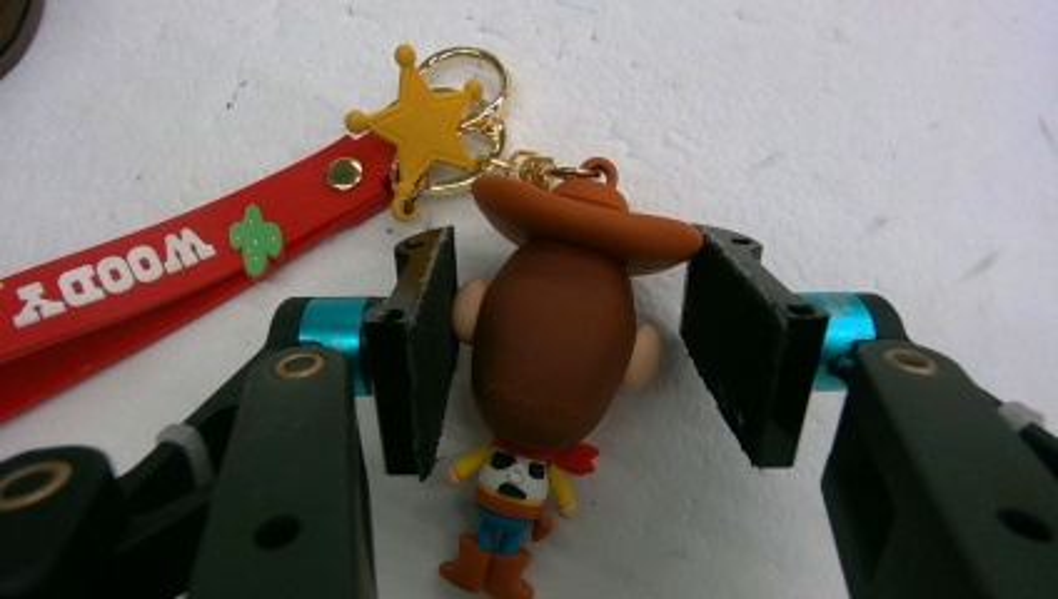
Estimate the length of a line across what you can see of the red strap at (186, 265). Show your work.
Real size: about 1.9 cm
Opposite edges: (163, 222), (209, 308)
Size in pixels = sqrt((209 - 163)^2 + (308 - 222)^2) = 98 px
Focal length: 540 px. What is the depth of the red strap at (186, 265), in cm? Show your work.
Distance = focal length * real size / size in pixels = 540 * 1.9 / 98 = 10.5 cm
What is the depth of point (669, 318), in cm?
11.1
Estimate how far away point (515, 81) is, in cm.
12.8
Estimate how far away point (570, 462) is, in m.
0.095
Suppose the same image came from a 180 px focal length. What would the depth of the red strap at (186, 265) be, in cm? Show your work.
Distance = focal length * real size / size in pixels = 180 * 1.9 / 98 = 3.5 cm
